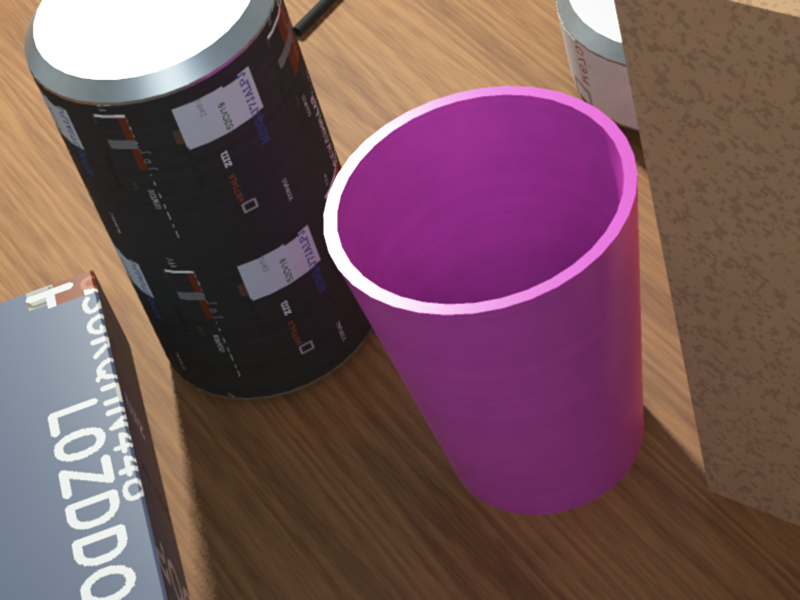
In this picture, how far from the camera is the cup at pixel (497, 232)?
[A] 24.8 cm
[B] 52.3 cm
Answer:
[B]
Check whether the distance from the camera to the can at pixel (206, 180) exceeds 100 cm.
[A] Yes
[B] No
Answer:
[B]
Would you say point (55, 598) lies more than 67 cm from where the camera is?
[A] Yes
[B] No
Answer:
[B]
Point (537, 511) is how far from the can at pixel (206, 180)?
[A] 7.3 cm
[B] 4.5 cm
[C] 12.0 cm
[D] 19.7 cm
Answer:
[C]
